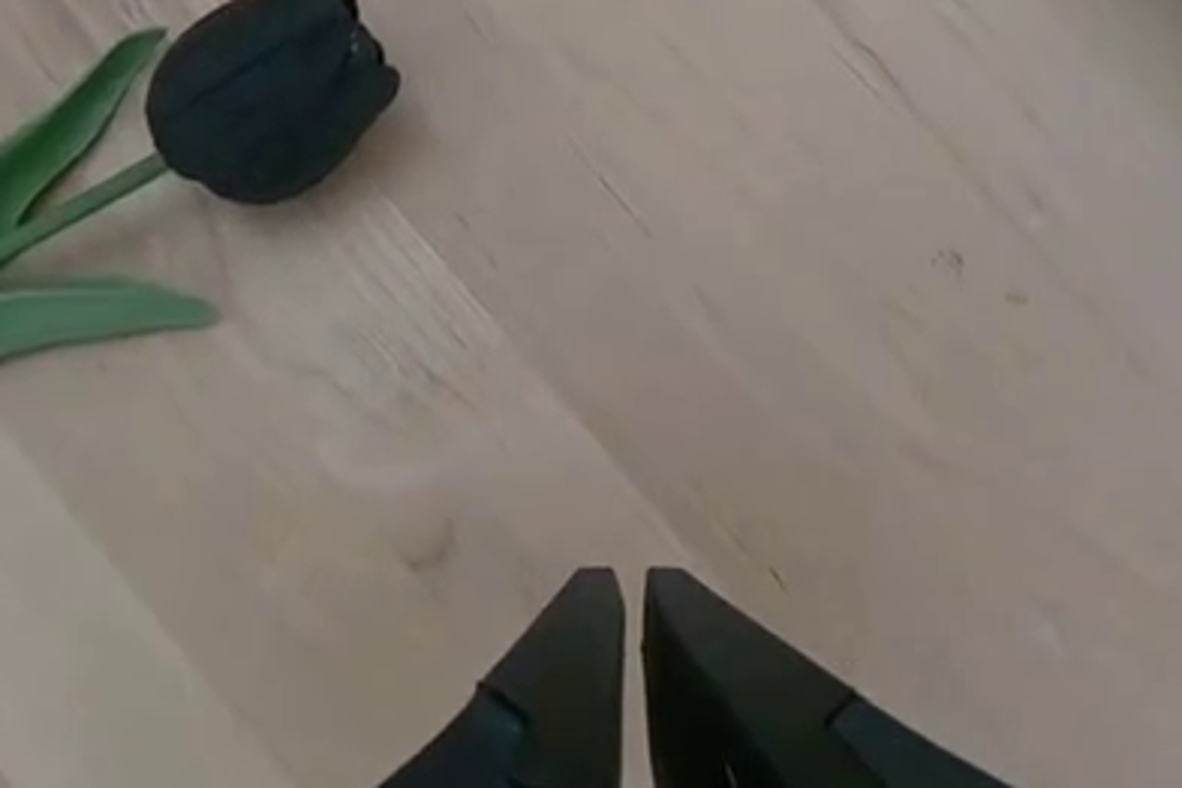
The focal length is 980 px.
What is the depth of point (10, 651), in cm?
20.0
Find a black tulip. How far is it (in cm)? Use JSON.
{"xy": [272, 88], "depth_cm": 17.1}
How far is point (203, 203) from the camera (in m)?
0.201
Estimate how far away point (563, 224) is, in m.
0.199
